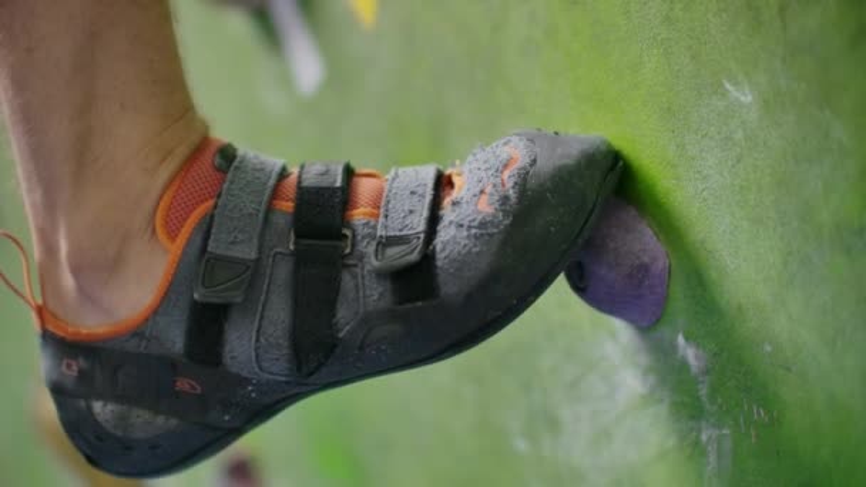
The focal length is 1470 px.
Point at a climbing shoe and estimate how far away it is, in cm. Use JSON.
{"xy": [314, 289], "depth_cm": 58.8}
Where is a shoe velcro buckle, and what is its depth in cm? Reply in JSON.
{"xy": [237, 228], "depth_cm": 60.0}
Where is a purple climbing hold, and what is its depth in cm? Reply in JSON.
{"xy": [621, 266], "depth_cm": 60.6}
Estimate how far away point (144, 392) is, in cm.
63.3
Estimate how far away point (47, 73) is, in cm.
59.4
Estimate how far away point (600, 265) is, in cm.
61.0
